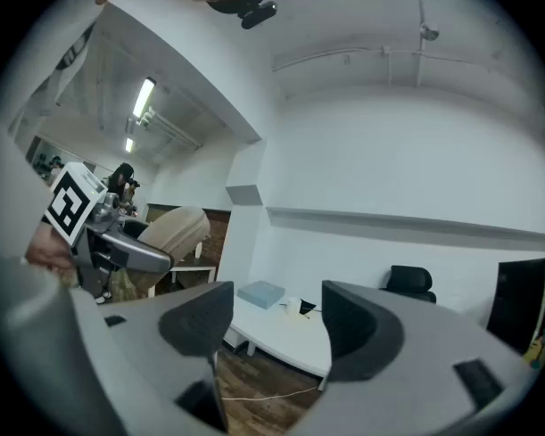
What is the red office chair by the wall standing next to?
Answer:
The chair is black, not red
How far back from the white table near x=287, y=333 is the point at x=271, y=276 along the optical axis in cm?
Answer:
Roughly 63.8 cm farther from the camera.
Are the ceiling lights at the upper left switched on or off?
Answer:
Switched on
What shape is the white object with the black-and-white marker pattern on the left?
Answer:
It is shaped like a cube.
